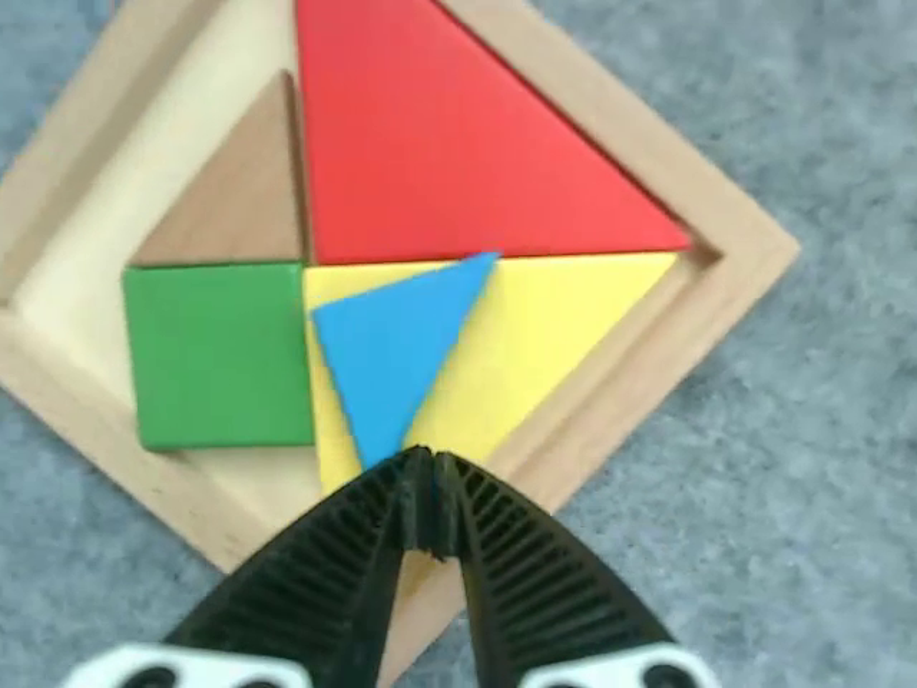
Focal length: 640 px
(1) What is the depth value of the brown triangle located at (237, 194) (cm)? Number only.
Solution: 11.8
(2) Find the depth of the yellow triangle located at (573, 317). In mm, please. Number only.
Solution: 116
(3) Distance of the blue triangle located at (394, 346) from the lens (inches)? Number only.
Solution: 4.6
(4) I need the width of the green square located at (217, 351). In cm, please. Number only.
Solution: 3.3
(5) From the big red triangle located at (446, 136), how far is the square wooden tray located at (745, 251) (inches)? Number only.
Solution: 2.2
